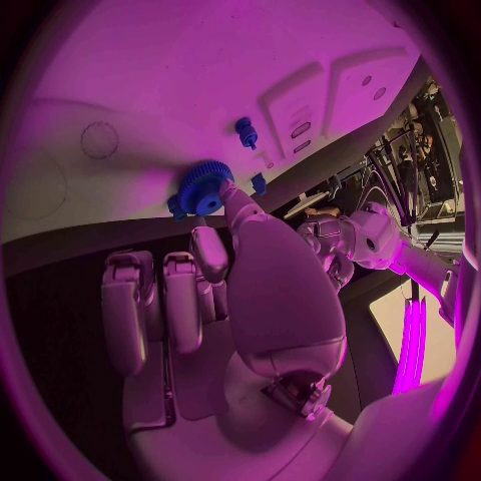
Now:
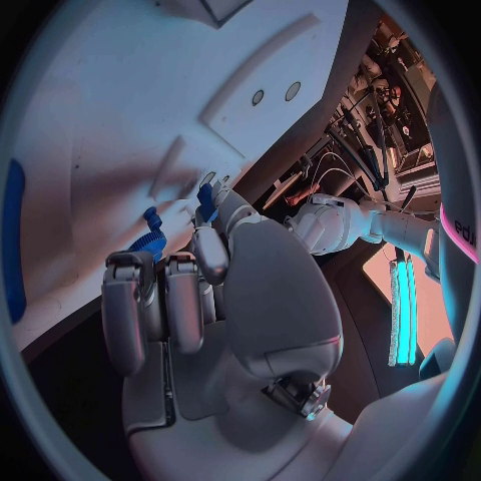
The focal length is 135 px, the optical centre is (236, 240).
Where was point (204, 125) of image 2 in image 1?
[329, 76]
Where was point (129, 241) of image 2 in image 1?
[200, 153]
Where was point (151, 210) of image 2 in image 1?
[248, 125]
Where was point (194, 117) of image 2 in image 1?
[330, 62]
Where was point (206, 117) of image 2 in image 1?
[336, 70]
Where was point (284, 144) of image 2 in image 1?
[341, 146]
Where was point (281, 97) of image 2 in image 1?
[370, 95]
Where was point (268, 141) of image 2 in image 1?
[340, 132]
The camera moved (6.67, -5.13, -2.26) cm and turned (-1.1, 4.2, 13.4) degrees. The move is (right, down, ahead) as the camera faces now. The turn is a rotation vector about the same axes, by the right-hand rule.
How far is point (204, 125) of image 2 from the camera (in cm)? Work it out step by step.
Same point in image 1: (329, 76)
Lens distortion: too large to triangulate
Depth ≈ 8.6 cm
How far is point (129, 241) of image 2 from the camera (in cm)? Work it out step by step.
Same point in image 1: (200, 153)
Lens distortion: too large to triangulate
Depth ≈ 12.1 cm
